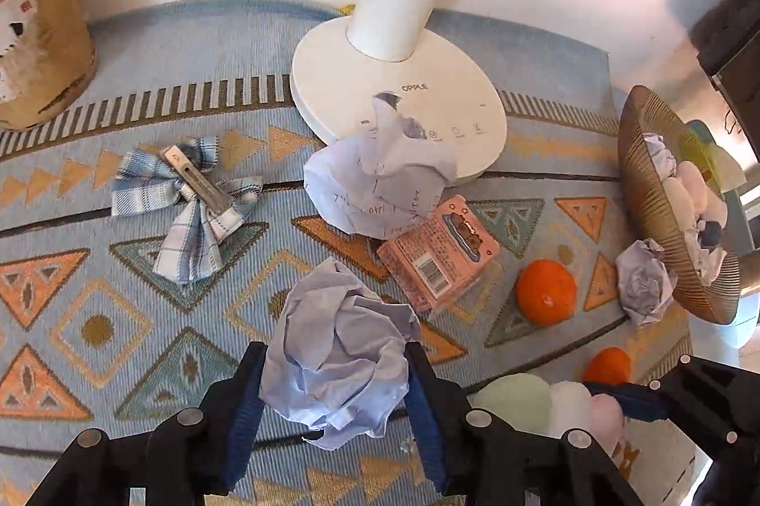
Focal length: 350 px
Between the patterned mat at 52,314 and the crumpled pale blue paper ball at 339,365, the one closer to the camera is the crumpled pale blue paper ball.
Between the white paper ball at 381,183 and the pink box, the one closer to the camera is the white paper ball.
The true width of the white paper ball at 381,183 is 2.1 in.
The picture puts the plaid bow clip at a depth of 6.3 in.
